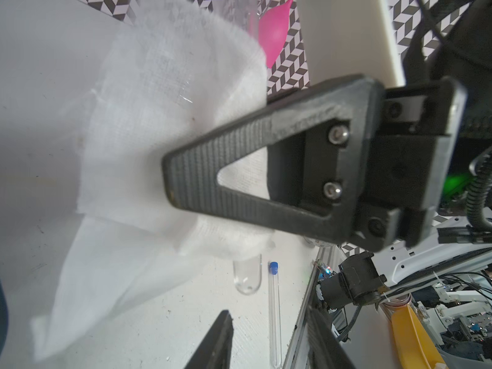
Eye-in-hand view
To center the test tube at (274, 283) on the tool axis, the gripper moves 3.0 centimeters right and 22.9 centimeters down.
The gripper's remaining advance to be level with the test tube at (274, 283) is 21.9 centimeters.
